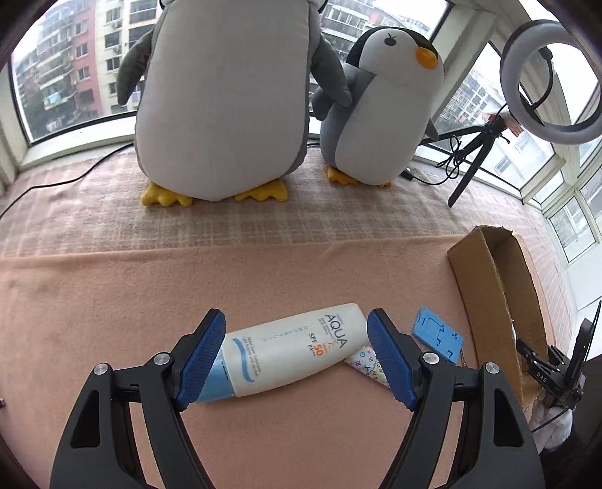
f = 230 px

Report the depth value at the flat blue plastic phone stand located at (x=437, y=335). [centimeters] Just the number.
19.9

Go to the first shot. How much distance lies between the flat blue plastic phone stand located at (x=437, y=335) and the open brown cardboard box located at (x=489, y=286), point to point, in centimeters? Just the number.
8.9

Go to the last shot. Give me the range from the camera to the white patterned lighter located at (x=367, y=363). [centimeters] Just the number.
16.5

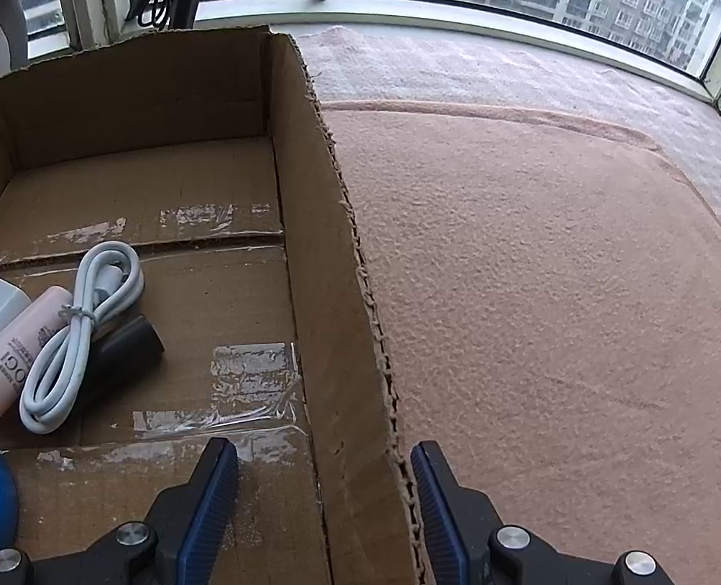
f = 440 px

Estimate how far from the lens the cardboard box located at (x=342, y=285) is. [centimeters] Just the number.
11.0

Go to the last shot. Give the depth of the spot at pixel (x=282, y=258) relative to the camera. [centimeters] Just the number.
17.4

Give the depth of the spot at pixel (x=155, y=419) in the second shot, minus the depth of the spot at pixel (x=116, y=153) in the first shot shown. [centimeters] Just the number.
-8.2

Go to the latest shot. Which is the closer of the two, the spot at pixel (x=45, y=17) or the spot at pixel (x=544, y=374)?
spot at pixel (x=544, y=374)

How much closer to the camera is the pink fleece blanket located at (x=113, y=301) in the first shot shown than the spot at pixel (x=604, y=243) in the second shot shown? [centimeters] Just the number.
7.3

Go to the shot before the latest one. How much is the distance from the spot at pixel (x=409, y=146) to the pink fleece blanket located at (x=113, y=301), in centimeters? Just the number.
33.7

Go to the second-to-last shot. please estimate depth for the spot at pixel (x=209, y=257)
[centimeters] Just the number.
18.4

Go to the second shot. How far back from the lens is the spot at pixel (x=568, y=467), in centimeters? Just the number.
13.8

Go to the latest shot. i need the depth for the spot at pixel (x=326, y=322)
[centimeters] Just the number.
12.3

